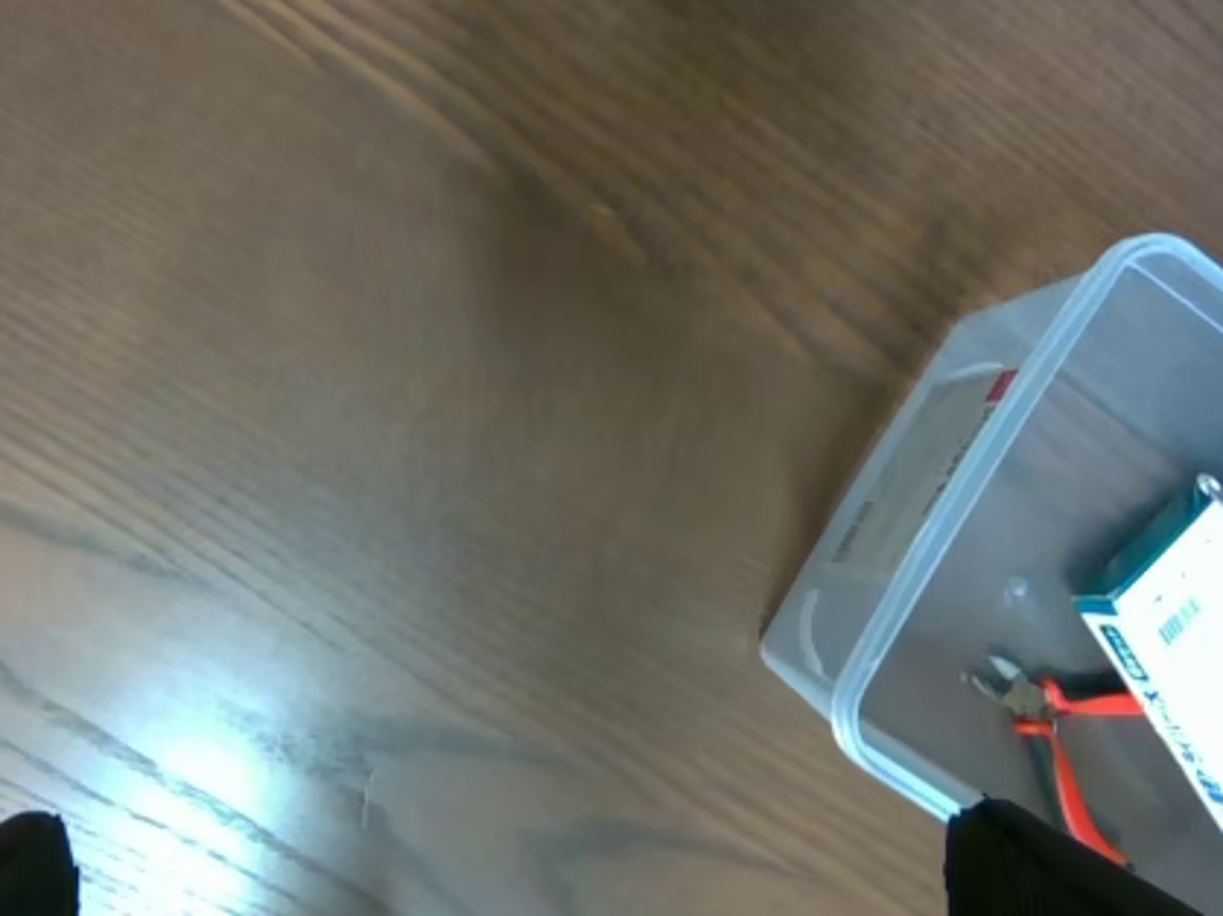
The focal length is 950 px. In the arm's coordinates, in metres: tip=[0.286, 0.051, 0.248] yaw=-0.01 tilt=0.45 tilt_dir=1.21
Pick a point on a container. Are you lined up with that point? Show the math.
Container: at (1131, 380)
Going straight down, the gripper lands at: (425, 577)
Gap right in the image: about 0.277 m
Gap up in the image: about 0.078 m
Image right, in the arm's axes = (cos(yaw), sin(yaw)) = (cos(-0.01), sin(-0.01)) = (1.000, -0.010)
Image up, in the arm's axes = (-sin(yaw), cos(yaw)) = (0.010, 1.000)
Move = gap right * image right + gap up * image up = 0.277 * (1.000, -0.010) + 0.078 * (0.010, 1.000) = (0.278, 0.075) m
Target = tip + move = (0.286, 0.051) + (0.278, 0.075) = (0.564, 0.126) m
Length of the move = sqrt(0.278^2 + 0.075^2) = 0.288 m
Lined up (within 0.02 m)? 0.288 >= 0.02, so no
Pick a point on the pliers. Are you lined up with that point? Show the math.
Pliers: at (1034, 698)
Going straight down, the gripper lands at: (425, 577)
Gap right in the image: about 0.249 m
Gap up in the image: about -0.052 m
Image right, in the arm's axes = (cos(yaw), sin(yaw)) = (cos(-0.01), sin(-0.01)) = (1.000, -0.010)
Image up, in the arm's axes = (-sin(yaw), cos(yaw)) = (0.010, 1.000)
Move = gap right * image right + gap up * image up = 0.249 * (1.000, -0.010) + (-0.052) * (0.010, 1.000) = (0.248, -0.054) m
Target = tip + move = (0.286, 0.051) + (0.248, -0.054) = (0.534, -0.003) m
Length of the move = sqrt(0.248^2 + (-0.054)^2) = 0.254 m
Lined up (within 0.02 m)? 0.254 >= 0.02, so no
